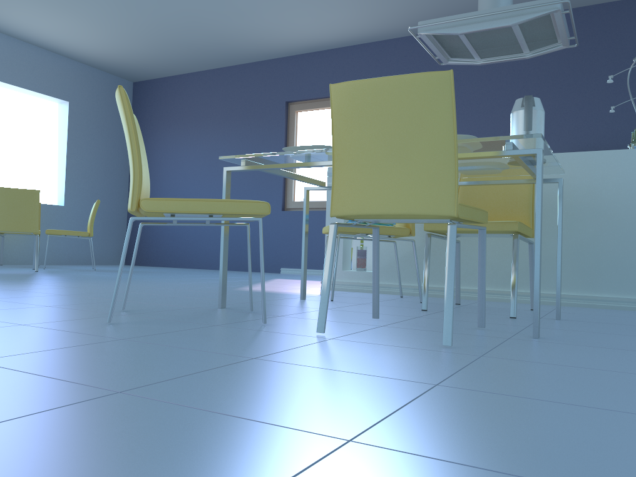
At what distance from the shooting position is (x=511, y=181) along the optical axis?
2.26m

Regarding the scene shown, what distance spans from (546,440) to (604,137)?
4.79 m

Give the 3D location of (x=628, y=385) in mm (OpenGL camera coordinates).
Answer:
(570, -269, -1020)

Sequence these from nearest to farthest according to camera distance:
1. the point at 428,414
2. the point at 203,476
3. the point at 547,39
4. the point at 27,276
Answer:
the point at 203,476 < the point at 428,414 < the point at 547,39 < the point at 27,276

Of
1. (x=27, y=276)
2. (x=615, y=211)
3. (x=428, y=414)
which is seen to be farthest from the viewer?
(x=27, y=276)

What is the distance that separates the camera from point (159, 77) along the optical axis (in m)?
7.35

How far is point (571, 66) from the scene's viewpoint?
4943 millimetres

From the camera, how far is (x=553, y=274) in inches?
114

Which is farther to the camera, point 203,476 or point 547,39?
point 547,39

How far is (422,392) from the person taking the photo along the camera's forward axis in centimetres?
91

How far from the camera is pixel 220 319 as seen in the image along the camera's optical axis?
71.1 inches

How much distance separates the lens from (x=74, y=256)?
6.82m

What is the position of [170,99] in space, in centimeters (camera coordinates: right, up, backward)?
(-192, 181, -724)

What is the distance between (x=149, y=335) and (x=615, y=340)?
51.9 inches

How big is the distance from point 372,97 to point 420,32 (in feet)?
6.89

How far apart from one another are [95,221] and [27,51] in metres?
2.12

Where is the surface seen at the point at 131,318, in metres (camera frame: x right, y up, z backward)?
(-0.59, -0.25, -1.74)

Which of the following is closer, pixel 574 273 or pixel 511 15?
pixel 574 273

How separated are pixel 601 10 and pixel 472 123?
141cm

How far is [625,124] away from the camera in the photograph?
472 centimetres

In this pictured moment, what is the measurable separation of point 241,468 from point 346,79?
581cm

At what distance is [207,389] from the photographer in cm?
89

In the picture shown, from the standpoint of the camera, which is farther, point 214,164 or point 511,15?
point 214,164
